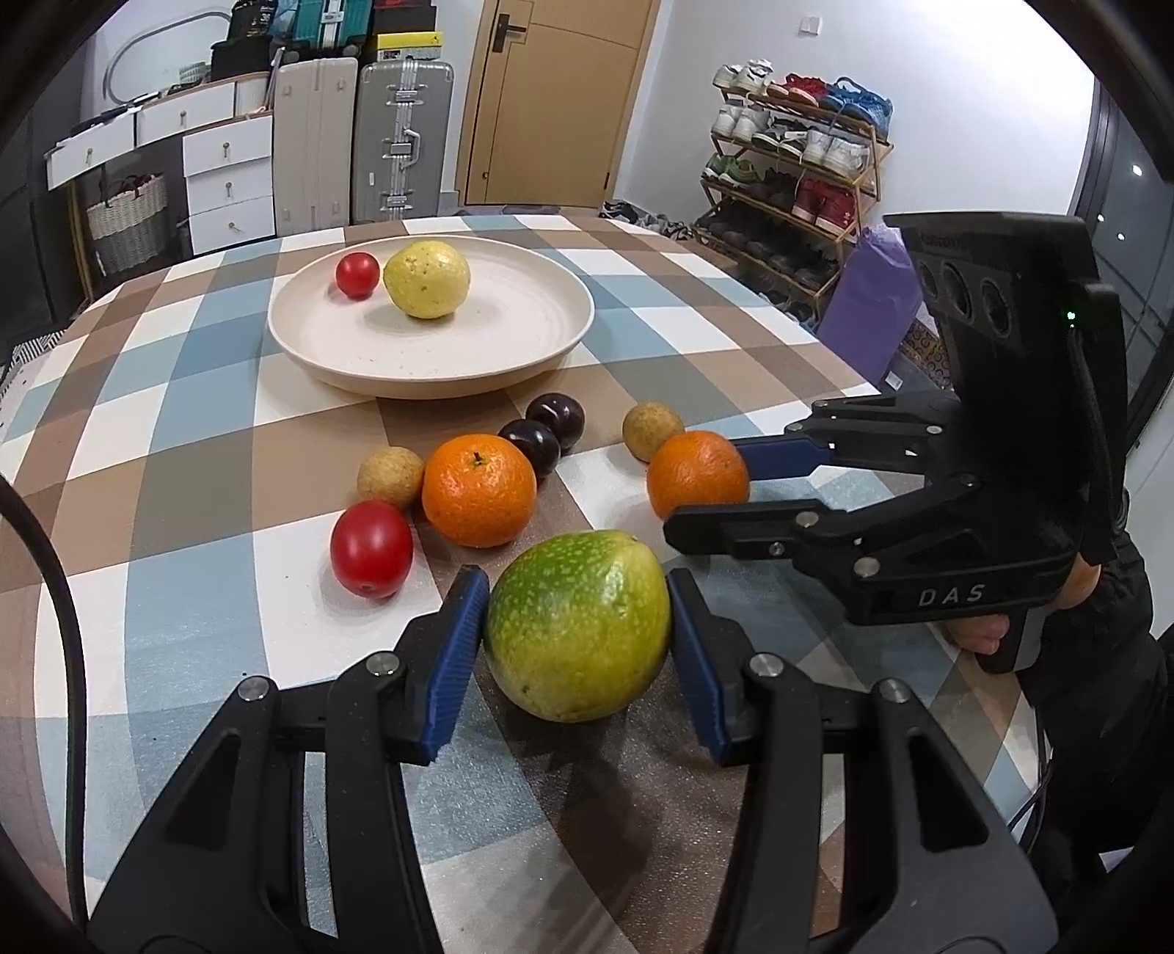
Would turning the camera right reduce the error in centring the red tomato at (373, 538)?
Answer: No
If this were one lens of a stereo pair, which would show the larger disparity between left and right images: the yellow-green fruit at (425, 276) or the orange at (478, 494)?
Answer: The orange
Would cropping away the right half of the photo leave the red tomato at (373, 538) in it?
Answer: Yes
